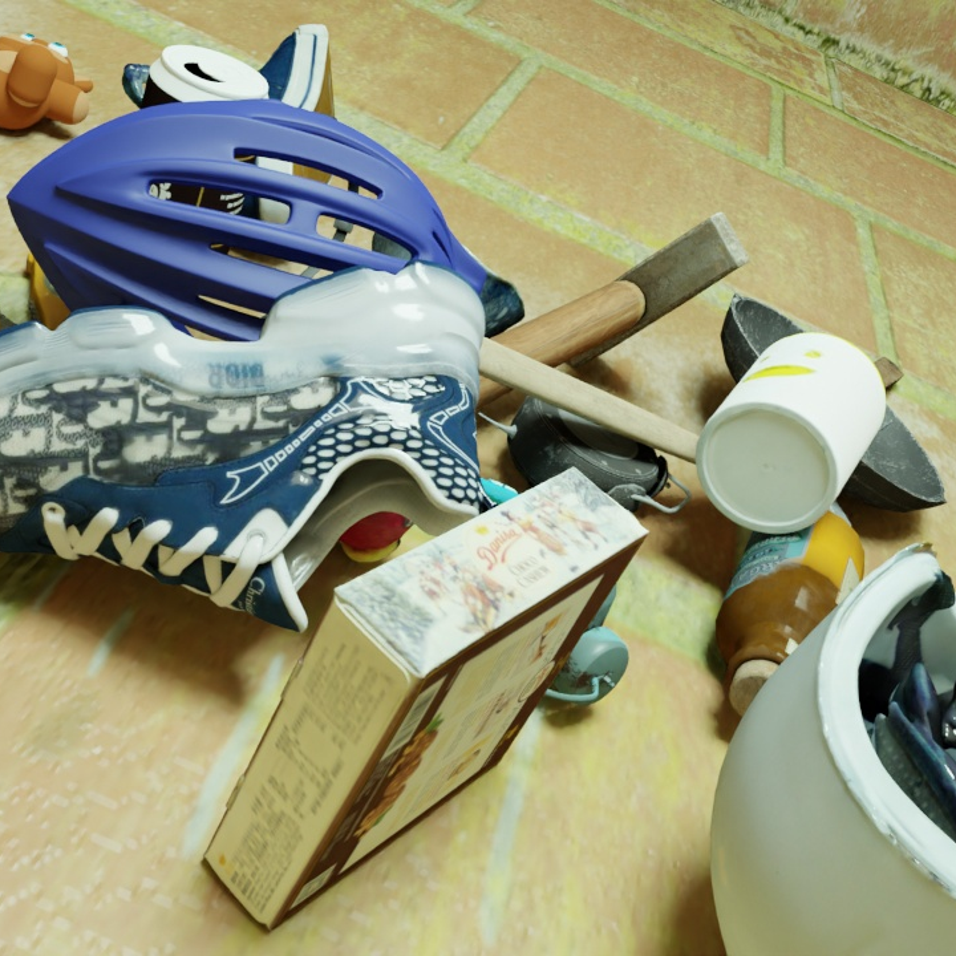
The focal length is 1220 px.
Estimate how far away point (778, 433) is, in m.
0.653
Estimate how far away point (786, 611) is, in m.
0.617
